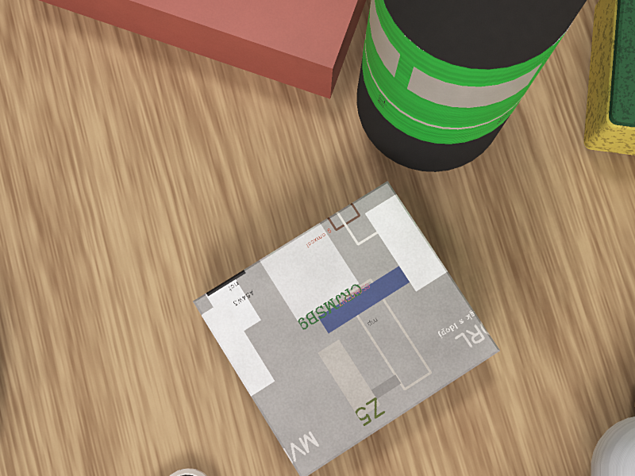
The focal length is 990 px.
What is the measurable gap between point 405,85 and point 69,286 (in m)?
0.157

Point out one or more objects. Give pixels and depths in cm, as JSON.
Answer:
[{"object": "box", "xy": [345, 328], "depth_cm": 35.1}]

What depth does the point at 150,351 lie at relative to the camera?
1.237 ft

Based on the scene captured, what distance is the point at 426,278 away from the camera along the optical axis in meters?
0.355

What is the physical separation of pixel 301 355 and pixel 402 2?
13.7 cm

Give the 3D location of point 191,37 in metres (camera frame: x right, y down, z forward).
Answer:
(-0.049, -0.078, 0.383)

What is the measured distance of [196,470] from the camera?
362mm

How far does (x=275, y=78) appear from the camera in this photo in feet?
1.297

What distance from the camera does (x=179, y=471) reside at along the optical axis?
1.187ft

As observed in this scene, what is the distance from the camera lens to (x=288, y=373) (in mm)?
348

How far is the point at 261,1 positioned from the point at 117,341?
14.0 centimetres

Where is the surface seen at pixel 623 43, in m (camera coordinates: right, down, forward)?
(0.112, -0.071, 0.361)

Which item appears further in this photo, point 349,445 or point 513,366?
point 513,366

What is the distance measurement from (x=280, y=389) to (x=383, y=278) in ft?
0.177

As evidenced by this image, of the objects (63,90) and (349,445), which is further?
(63,90)

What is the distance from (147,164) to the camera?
39.1 centimetres

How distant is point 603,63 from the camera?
14.87 inches
